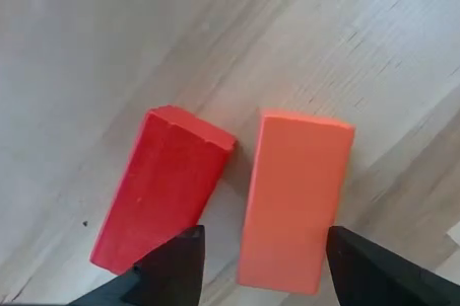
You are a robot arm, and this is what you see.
Q1. If someone looked at this image through the back of the sheet, on which side of the salmon block at [304, 142] would they see the red block at [184, 147], right or left?
A1. right

Q2. Which way, right or left in the camera's view, would the red block at [184, 147] move if kicked on the side turned toward the salmon block at [304, 142]?
A2. left

